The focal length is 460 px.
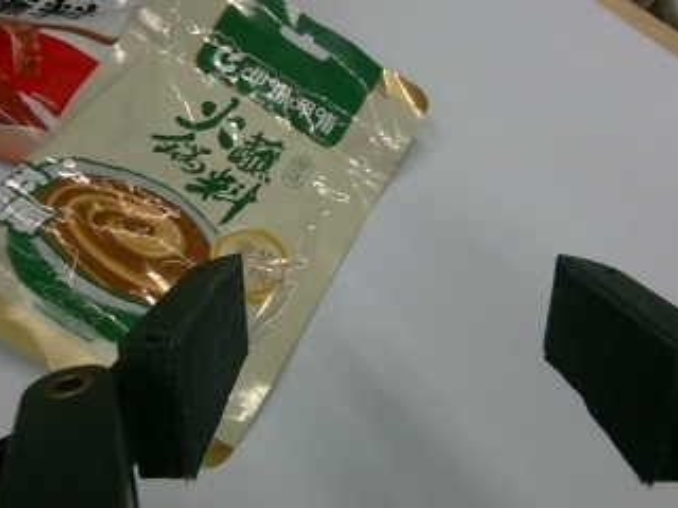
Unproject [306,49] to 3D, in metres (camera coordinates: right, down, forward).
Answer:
(-0.015, -0.092, 0.207)

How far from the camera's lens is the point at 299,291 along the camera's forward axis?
17.0 cm

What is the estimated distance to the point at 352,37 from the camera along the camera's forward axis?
0.265 m

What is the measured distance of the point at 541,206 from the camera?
0.219m

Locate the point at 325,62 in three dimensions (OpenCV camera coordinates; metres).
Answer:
(-0.006, -0.086, 0.207)

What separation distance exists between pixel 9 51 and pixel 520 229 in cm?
22.7

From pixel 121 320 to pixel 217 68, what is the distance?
119 millimetres

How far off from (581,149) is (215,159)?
192 millimetres

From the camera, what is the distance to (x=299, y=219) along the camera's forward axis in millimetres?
185

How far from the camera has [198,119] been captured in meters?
0.191

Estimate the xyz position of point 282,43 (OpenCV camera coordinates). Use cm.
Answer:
(-2.5, -9.4, 20.6)

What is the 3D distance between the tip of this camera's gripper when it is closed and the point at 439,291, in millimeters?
79

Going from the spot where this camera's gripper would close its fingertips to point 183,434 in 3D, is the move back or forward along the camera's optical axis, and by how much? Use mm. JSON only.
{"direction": "back", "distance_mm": 43}

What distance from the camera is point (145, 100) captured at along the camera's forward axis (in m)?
0.184

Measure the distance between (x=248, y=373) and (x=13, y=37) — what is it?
171 millimetres

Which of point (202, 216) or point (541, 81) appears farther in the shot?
point (541, 81)

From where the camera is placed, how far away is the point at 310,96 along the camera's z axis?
0.206 metres

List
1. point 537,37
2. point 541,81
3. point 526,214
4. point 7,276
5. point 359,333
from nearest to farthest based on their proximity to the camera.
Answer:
point 7,276
point 359,333
point 526,214
point 541,81
point 537,37

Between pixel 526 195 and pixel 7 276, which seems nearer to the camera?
pixel 7 276

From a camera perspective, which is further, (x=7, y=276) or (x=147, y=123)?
(x=147, y=123)

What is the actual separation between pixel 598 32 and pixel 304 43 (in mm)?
235

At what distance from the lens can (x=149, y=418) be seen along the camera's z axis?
0.068 m

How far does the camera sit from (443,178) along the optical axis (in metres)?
0.218

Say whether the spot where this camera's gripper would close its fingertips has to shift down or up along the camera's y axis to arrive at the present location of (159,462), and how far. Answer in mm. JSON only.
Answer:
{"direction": "down", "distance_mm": 25}

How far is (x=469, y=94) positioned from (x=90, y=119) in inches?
7.44

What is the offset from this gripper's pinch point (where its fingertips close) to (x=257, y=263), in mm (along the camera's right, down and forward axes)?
(-42, -3, 54)

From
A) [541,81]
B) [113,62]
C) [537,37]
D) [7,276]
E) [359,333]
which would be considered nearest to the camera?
[7,276]
